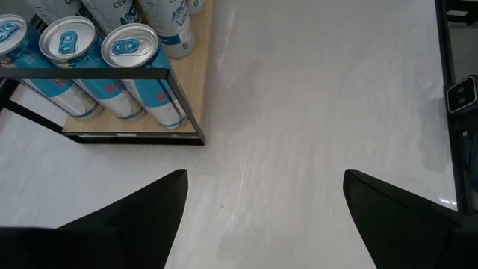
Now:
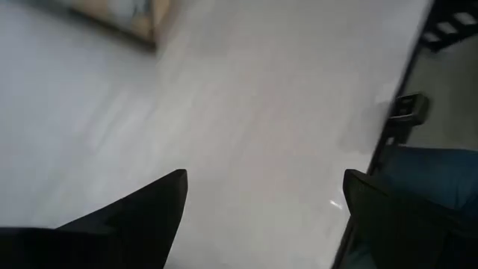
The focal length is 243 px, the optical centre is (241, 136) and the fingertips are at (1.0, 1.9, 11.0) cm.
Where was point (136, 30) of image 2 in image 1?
[186, 131]
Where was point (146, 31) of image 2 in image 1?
[193, 129]
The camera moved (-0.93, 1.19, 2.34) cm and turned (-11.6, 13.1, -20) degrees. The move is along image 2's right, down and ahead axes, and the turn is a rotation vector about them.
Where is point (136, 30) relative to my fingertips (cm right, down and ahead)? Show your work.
Same point in image 1: (186, 131)
Lens distortion: small
Without the rotation = (186, 131) rotated by (11.6, -13.1, 20) degrees = (136, 48)
Shift in y = 48 - 30 = 18 px
Pixels from centre = 48 - 136 = -88 px
Depth = (focal length · move down - pixels from centre · move ahead) / shift = (243 · 1.19 - (-88) · 2.34) / 18 = (289.17 - (-205.92)) / 18 = 495.09 / 18 = 27.5 cm
Right of the camera ≈ -12.0 cm
Down from the camera ≈ -12.2 cm
From the fingertips = (right, down, depth) - fingertips = (-12.0, -12.2, 27.5) - (1.0, 1.9, 11.0) = (-13.0, -14.1, 16.5) cm
Between the fingers? no
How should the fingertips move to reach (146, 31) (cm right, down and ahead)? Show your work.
Same point in image 1: (193, 129)
Lens distortion: small
Without the rotation = (193, 129) rotated by (11.6, -13.1, 20) degrees = (145, 49)
Shift in y = 49 - 31 = 18 px
Pixels from centre = 49 - 136 = -87 px
Depth = (focal length · move down - pixels from centre · move ahead) / shift = (243 · 1.19 - (-87) · 2.34) / 18 = (289.17 - (-203.58)) / 18 = 492.75 / 18 = 27.4 cm
Right of the camera ≈ -10.9 cm
Down from the camera ≈ -12.0 cm
From the fingertips = (right, down, depth) - fingertips = (-10.9, -12.0, 27.4) - (1.0, 1.9, 11.0) = (-11.9, -13.9, 16.4) cm
Between the fingers? no
